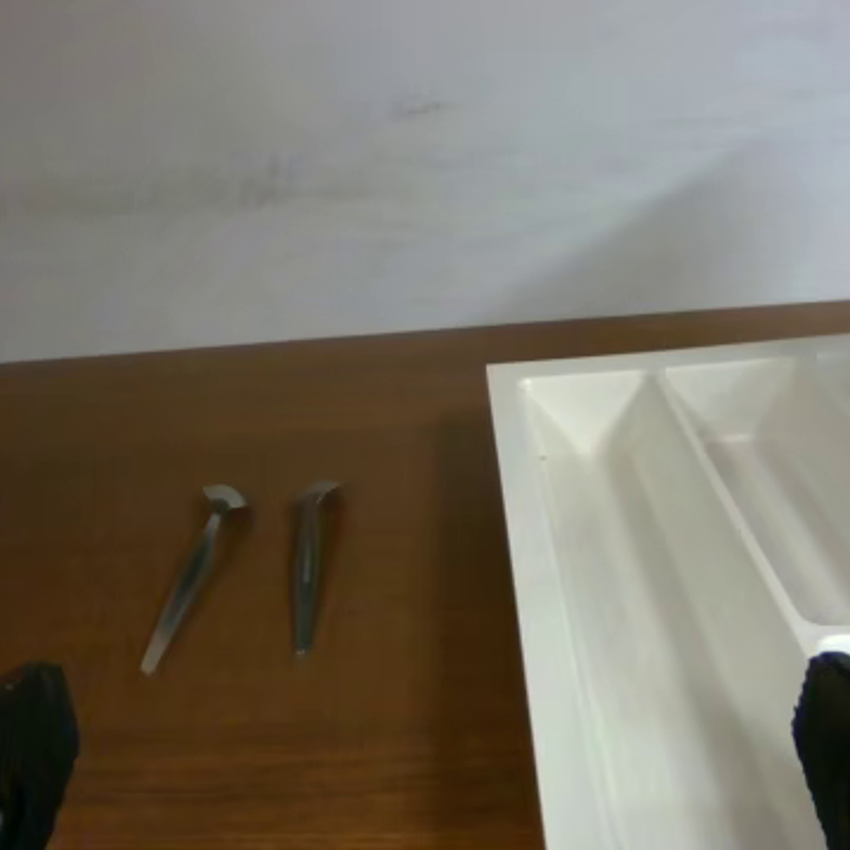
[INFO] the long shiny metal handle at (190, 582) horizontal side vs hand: Left.
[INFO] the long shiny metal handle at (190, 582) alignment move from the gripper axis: Left 12 centimeters / down 16 centimeters.
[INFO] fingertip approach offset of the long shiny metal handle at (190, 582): 24 centimeters.
